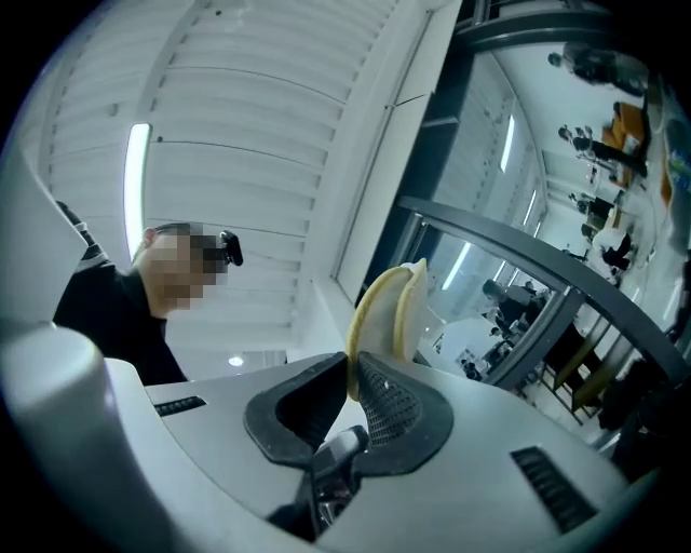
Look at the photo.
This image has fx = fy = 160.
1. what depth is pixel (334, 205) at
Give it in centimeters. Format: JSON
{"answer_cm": 132.0}
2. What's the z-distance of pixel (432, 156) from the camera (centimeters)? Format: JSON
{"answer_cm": 93.5}
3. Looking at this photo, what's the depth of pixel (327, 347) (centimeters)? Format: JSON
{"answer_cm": 119.7}
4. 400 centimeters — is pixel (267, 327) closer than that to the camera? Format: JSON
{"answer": true}
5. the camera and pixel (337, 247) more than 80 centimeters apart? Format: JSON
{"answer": true}
